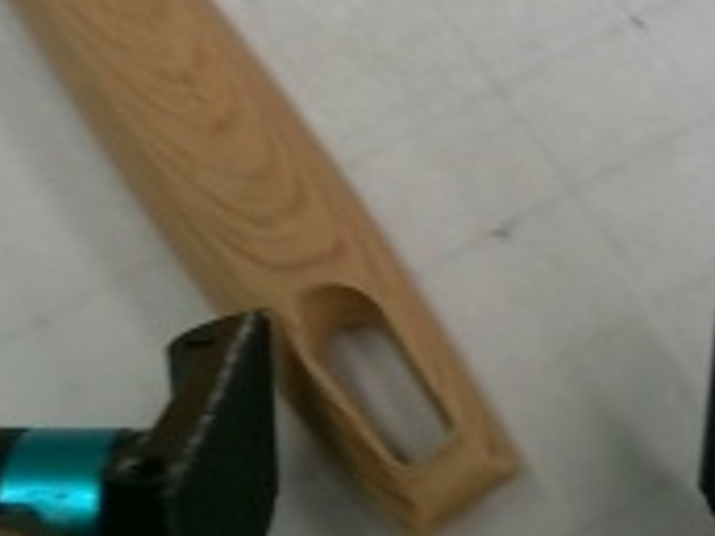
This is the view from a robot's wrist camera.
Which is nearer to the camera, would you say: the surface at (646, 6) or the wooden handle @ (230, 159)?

wooden handle @ (230, 159)

